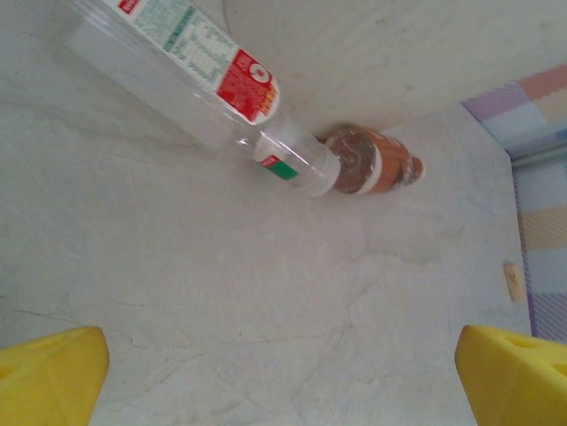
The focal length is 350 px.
**Of the two, the surface at (236,36) and the surface at (114,210), which is closest to the camera?**
the surface at (114,210)

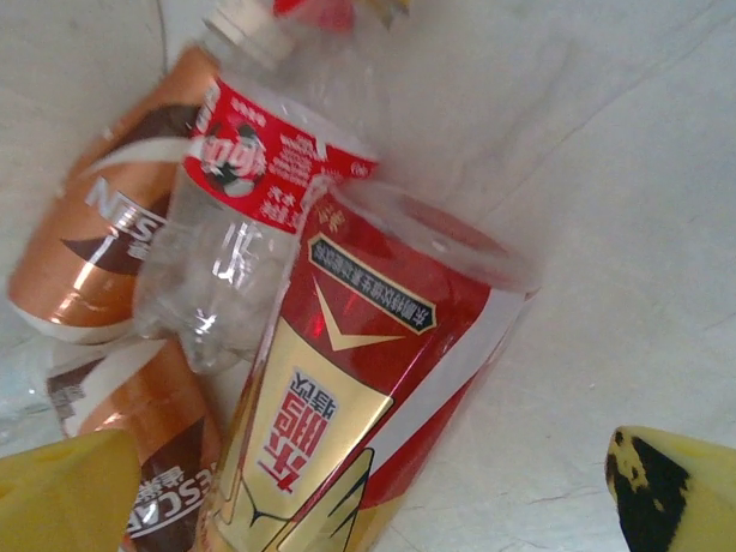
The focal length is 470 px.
**Of the two, the surface at (721,141) and the surface at (101,231), which is closest to the camera?**
the surface at (721,141)

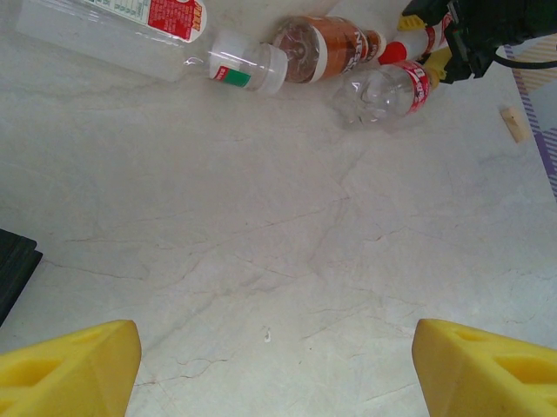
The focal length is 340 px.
**Of the two, the surface at (379,333) and the surface at (222,49), which is closest to the camera?**
the surface at (222,49)

